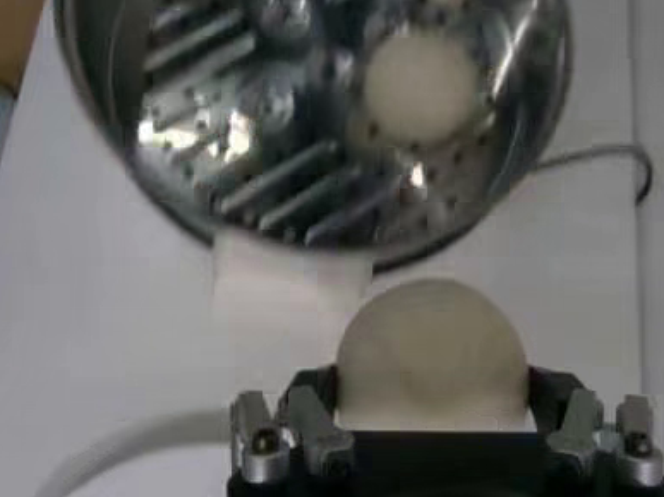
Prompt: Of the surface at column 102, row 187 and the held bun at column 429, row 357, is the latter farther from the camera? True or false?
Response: False.

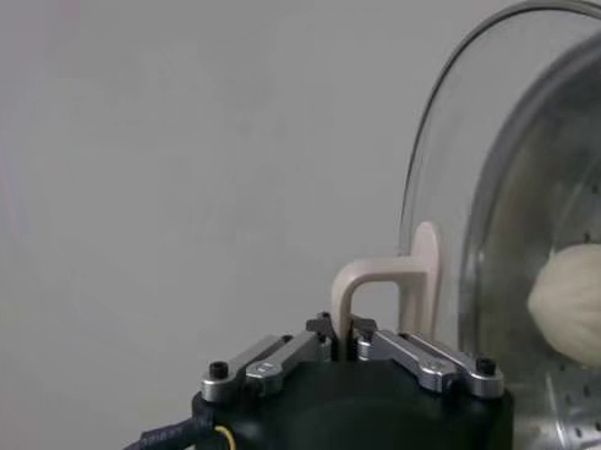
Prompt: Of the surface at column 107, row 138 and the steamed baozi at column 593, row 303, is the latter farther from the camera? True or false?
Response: False.

